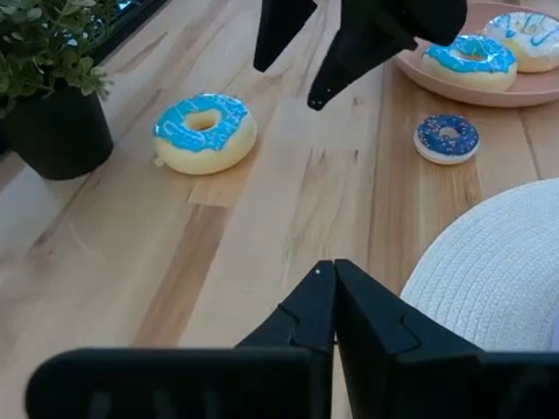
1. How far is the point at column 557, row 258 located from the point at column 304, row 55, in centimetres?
roughly 31.7 centimeters
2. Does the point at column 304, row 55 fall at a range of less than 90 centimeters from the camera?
yes
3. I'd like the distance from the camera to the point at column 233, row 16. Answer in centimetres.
roughly 50.4 centimeters
